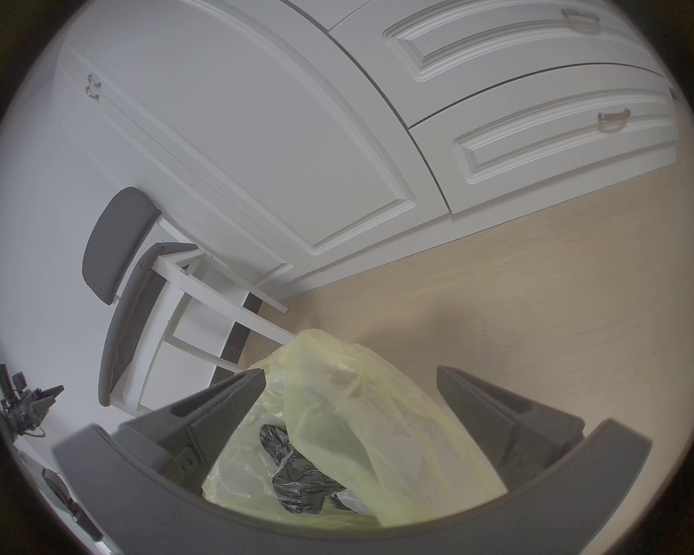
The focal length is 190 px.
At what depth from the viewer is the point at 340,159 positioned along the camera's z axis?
0.954 feet

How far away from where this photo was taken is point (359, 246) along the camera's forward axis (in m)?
0.457

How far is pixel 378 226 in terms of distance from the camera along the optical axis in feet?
1.295

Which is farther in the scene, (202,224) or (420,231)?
(202,224)

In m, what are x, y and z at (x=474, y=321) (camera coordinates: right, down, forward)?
(0.216, 0.074, 0.276)

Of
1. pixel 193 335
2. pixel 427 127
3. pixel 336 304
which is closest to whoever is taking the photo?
pixel 427 127

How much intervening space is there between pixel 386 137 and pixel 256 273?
2.015 feet

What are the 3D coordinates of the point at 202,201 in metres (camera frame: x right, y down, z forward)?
(-0.388, -0.206, 0.406)

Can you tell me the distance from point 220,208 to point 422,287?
54.1cm

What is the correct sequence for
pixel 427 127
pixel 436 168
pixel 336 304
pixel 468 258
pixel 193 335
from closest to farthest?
pixel 427 127, pixel 436 168, pixel 468 258, pixel 336 304, pixel 193 335

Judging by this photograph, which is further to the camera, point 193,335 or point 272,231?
point 193,335

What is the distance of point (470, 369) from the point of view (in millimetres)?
239

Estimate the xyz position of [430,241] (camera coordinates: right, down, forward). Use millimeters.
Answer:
(196, -84, 412)

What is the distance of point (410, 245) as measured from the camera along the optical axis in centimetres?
43.6

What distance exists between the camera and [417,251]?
44.6 cm

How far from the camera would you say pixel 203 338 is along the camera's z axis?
72.0 cm

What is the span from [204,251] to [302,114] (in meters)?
0.541

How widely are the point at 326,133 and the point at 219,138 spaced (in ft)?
0.730

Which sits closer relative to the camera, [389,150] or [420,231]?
[389,150]

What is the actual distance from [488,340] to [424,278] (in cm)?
19.1

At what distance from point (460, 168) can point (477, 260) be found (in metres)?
0.179

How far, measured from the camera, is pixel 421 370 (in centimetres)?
29.2

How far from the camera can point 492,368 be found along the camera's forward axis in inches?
8.53
